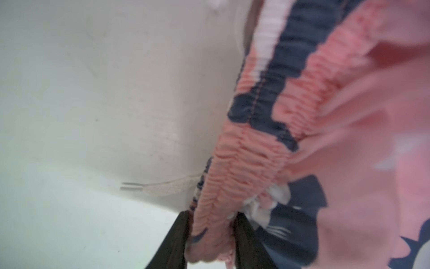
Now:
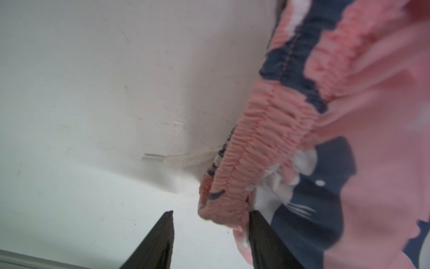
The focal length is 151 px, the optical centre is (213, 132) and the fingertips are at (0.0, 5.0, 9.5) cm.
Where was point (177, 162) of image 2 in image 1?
[157, 191]
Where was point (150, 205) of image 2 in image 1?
[135, 232]
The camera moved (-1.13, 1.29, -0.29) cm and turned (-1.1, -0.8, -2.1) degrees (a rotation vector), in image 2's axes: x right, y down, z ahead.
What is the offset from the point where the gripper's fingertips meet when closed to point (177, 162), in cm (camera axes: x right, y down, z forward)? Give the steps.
Same point in image 1: (157, 191)
Lens distortion: small
Without the rotation = (157, 191) rotated by (1.1, 0.8, 2.1) degrees = (158, 185)
Shift in y = 185 - 162 = 23 px
Pixels from centre = 185 - 132 = 53 px
Depth = (focal length * move down - pixels from centre * move ahead) / shift = (151 * 1.29 - 53 * (-0.29)) / 23 = (194.79 - (-15.37)) / 23 = 210.16 / 23 = 9.1 cm
Right of the camera = (x - centre x) * depth / focal length = (177 - 213) * 9.1 / 151 = -2.2 cm
Down from the camera = (y - centre y) * depth / focal length = (162 - 132) * 9.1 / 151 = 1.8 cm
From the fingertips = (right, down, depth) - fingertips = (-2.2, 1.8, 9.1) - (0.0, 5.0, 9.5) = (-2.2, -3.2, -0.4) cm
If I closed now, would that point be between the fingertips? no
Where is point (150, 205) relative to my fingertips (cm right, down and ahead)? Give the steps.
Same point in image 1: (135, 232)
Lens distortion: small
Without the rotation = (135, 232) rotated by (1.1, 0.8, 2.1) degrees = (135, 224)
Shift in y = 224 - 205 = 19 px
Pixels from centre = 224 - 132 = 92 px
Depth = (focal length * move down - pixels from centre * move ahead) / shift = (151 * 1.29 - 92 * (-0.29)) / 19 = (194.79 - (-26.68)) / 19 = 221.47 / 19 = 11.7 cm
Right of the camera: about -4.9 cm
Down from the camera: about 5.3 cm
From the fingertips = (right, down, depth) - fingertips = (-4.9, 5.3, 11.7) - (0.0, 5.0, 9.5) = (-4.9, 0.3, 2.2) cm
If I closed now, would that point be between the fingertips? no
